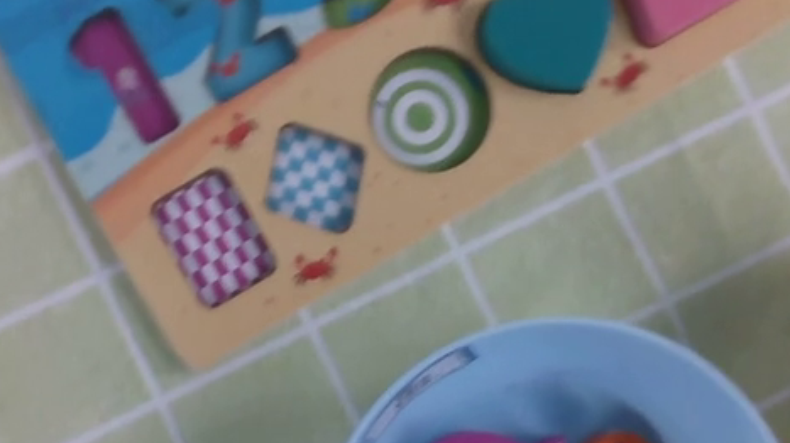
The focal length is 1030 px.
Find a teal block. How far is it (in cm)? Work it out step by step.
Pixel: (543, 32)
Edges: (491, 2), (604, 40)
Size in pixels = √((604 − 491)² + (40 − 2)²) = 119 px
Actual size ≈ 3.3 cm
Distance from the camera = focal length × actual size ÷ size in pixels = 1030 × 3.3 ÷ 119 = 28.6 cm
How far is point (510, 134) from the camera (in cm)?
29.5
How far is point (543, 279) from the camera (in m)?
0.297
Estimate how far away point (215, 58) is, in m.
0.292
